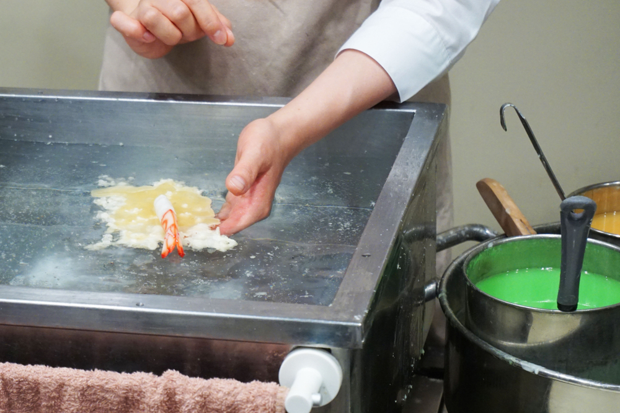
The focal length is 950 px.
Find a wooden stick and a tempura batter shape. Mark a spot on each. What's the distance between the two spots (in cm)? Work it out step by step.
Wooden stick: pixel (504, 208), depth ≈ 140.6 cm
Tempura batter shape: pixel (146, 221), depth ≈ 133.4 cm
Gap in the image plane ≈ 51.7 cm
Depth gap = 140.6 - 133.4 = 7.2 cm
Total distance = sqrt(gap in the image plane^2 + depth gap^2) = sqrt(51.7^2 + 7.2^2) = 52.2 cm
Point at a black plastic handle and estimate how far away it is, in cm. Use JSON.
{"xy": [573, 248], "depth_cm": 111.2}
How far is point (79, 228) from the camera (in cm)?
132.6
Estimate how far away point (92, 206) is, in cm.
138.4
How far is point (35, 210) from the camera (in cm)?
137.7
